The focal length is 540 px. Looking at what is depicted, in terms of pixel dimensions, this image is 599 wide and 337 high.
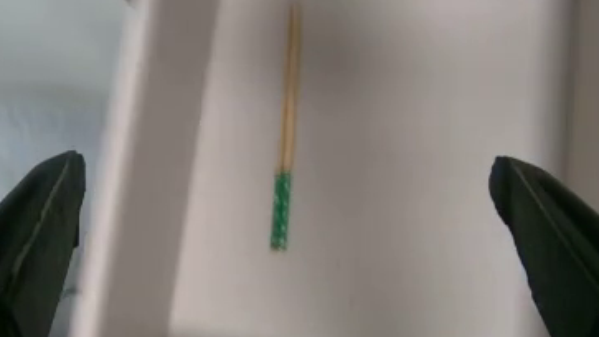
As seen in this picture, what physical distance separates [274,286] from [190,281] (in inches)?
3.04

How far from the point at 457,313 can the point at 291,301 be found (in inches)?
5.43

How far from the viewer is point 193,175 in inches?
18.96

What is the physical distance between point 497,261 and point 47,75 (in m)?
0.473

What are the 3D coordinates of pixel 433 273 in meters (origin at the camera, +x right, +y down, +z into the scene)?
(0.109, 0.087, 0.455)

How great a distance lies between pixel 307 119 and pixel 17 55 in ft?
0.965

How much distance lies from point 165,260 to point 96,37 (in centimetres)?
19.8

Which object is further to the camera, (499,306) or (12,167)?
(12,167)

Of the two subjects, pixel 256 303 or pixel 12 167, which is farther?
pixel 12 167

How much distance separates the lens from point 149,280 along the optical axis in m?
0.420

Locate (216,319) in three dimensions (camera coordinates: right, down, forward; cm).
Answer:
(-7.5, 13.6, 47.7)

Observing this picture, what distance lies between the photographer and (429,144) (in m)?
0.458

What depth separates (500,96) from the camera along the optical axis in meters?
0.441

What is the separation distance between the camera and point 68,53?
48.9cm

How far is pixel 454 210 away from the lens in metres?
0.453

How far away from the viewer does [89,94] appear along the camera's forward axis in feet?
1.989

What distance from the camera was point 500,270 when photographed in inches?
17.45

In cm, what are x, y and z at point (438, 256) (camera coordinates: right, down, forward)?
(11.3, 7.3, 45.5)

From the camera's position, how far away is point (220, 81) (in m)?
0.475

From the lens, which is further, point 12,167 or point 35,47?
point 12,167

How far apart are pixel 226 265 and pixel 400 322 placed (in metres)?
0.157
